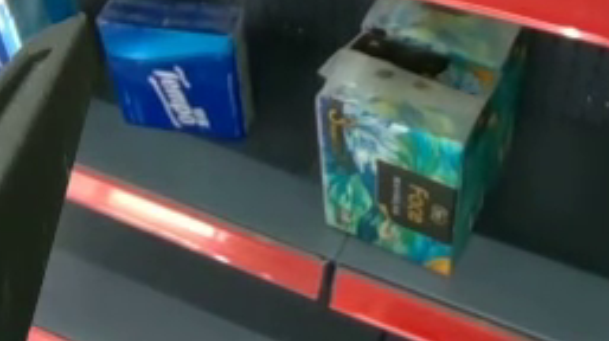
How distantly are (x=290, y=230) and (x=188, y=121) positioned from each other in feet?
0.514

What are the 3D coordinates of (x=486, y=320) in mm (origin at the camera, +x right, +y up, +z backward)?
(153, -124, -659)

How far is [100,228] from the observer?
3.567 ft

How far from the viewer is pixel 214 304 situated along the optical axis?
39.86 inches

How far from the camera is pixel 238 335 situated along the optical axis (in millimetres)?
988

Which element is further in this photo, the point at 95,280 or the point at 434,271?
the point at 95,280

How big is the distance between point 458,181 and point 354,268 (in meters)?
0.142

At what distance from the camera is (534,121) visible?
812mm

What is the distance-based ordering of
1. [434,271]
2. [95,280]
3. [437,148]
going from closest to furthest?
[437,148]
[434,271]
[95,280]

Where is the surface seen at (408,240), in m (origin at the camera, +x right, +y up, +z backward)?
(0.091, -0.059, -0.678)

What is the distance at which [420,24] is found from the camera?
2.096ft

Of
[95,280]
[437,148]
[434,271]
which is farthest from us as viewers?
[95,280]

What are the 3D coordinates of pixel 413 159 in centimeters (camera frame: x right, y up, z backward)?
(8.4, 0.9, -59.7)

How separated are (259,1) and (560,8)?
0.529 meters

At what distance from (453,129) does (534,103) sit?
0.293 metres

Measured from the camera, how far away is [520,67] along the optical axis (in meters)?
0.683

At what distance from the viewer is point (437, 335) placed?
0.674m

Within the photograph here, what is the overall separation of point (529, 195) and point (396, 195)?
0.589ft

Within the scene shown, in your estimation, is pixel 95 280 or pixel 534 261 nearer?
pixel 534 261

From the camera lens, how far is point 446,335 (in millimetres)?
670

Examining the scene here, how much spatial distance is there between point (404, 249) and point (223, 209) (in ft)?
0.555

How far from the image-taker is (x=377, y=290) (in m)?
0.682

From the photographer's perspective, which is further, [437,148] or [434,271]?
[434,271]
